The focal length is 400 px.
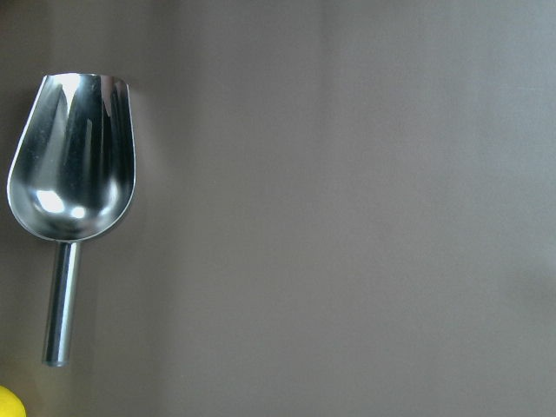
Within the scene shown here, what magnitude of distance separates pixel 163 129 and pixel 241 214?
4.04 inches

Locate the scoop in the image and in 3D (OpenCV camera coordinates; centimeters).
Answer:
(74,164), at (-17.2, -3.6, 33.7)

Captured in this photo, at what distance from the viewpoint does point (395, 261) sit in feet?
1.236

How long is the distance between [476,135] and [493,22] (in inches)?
4.27

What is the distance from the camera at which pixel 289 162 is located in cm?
36.8

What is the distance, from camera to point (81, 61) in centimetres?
35.3

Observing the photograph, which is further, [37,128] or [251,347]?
[251,347]

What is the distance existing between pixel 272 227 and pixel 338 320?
107mm

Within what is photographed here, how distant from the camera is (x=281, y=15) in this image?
1.194 ft

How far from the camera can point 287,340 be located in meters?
0.371

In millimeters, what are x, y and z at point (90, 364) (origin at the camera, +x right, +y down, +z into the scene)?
(-169, 141, 360)

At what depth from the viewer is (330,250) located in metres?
0.372

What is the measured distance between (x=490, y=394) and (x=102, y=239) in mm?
393

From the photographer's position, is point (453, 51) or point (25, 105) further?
point (453, 51)

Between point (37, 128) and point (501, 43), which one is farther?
point (501, 43)

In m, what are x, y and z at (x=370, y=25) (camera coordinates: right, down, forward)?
(0.084, -0.167, 0.370)

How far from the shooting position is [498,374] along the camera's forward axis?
38.7cm

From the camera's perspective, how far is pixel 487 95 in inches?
14.91
